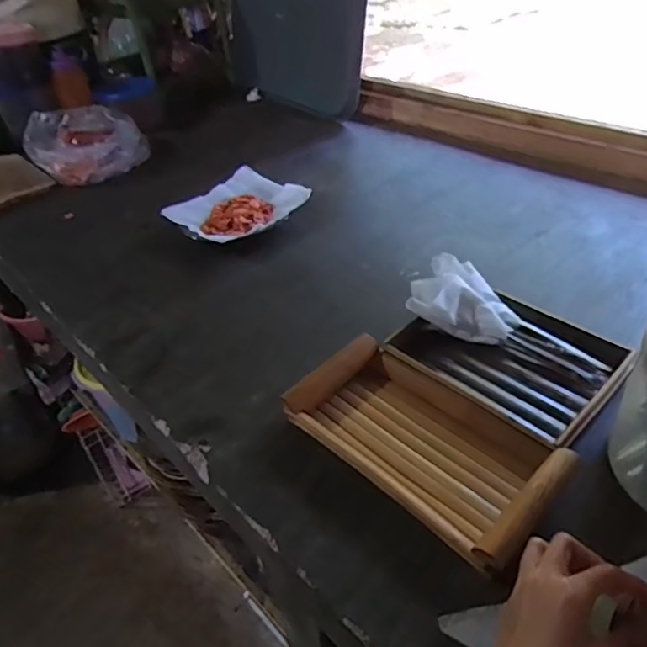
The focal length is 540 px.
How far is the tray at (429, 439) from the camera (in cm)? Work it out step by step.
Endpoints: (306, 375), (537, 522)
Actual size: about 25.4 cm
Size in the image = sqrt((537 - 306)^2 + (522 - 375)^2) = 274 px
Distance from the camera = focal length * actual size / size in the image = 540 * 25.4 / 274 = 50.1 cm
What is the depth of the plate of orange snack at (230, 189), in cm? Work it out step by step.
Endpoints: (161, 215), (311, 192)
Actual size: about 24.8 cm
Size in the image = sqrt((311 - 161)^2 + (215 - 192)^2) = 152 px
Distance from the camera = focal length * actual size / size in the image = 540 * 24.8 / 152 = 88.1 cm
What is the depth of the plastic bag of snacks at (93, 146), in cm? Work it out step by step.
Endpoints: (25, 152), (146, 138)
Actual size: about 24.9 cm
Size in the image = sqrt((146 - 25)^2 + (152 - 138)^2) = 122 px
Distance from the camera = focal length * actual size / size in the image = 540 * 24.9 / 122 = 110.2 cm
